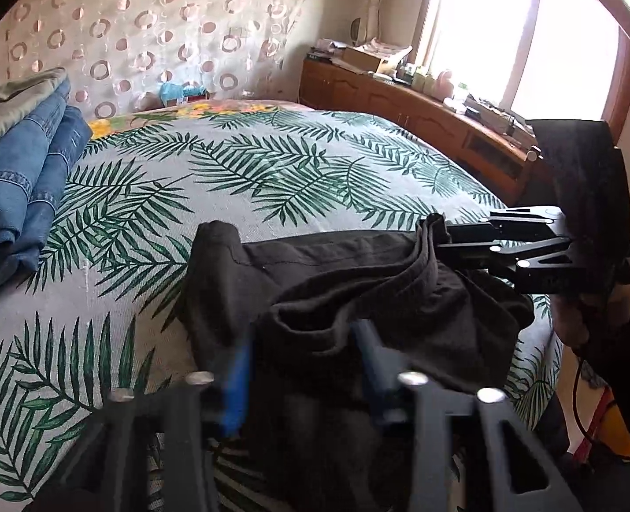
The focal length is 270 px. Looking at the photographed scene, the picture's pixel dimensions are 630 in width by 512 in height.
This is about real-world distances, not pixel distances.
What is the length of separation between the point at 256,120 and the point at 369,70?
5.115 ft

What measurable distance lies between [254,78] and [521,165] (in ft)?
5.848

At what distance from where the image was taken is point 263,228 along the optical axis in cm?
18.8

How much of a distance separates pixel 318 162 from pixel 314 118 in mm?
159

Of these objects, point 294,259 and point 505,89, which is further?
point 505,89

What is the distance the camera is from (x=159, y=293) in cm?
13.4

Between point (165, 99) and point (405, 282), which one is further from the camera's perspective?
point (165, 99)

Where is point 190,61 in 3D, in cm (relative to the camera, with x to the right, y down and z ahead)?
(-81.8, -131.2, 134.5)

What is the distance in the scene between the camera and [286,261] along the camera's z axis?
159 mm

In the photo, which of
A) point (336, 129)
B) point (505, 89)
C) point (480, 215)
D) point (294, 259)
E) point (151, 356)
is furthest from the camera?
point (505, 89)

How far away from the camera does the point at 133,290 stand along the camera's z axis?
131mm

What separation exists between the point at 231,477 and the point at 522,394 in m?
0.184

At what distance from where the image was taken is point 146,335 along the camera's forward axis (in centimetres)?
11.5

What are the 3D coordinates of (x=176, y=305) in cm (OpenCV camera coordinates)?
(-7.5, 2.7, 13.2)

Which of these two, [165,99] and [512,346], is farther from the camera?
[165,99]

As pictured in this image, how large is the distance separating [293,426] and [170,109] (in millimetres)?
1332

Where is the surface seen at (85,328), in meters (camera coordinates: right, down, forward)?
(-0.124, 0.039, 0.105)

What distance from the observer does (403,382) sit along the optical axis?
71 millimetres

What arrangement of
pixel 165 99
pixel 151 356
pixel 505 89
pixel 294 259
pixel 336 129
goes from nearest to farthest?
1. pixel 151 356
2. pixel 294 259
3. pixel 336 129
4. pixel 505 89
5. pixel 165 99

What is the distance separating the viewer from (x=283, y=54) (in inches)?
64.14

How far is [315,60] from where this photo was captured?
5.527 feet

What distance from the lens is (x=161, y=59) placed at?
1.215 m

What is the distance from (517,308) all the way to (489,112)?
158.1 cm
